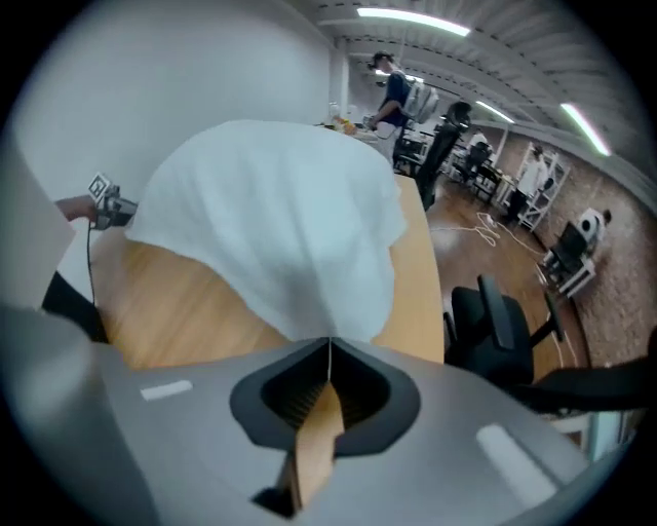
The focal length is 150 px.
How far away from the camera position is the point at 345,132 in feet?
4.831

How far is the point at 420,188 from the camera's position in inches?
38.73

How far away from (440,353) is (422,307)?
0.066 meters

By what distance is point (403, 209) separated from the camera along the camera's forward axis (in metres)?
0.350

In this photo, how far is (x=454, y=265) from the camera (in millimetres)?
1314

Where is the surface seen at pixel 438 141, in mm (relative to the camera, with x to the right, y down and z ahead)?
(667, -745, 685)

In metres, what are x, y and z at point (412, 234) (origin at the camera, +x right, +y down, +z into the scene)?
(0.165, -0.055, 0.287)

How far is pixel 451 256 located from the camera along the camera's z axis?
139.6 cm

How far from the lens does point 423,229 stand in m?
0.301

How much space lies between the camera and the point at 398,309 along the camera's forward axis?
0.190 metres

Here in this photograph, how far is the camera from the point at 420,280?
0.716 feet

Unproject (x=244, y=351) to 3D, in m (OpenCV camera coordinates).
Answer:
(-0.097, 0.102, 0.148)

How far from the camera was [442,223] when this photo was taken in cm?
179.2
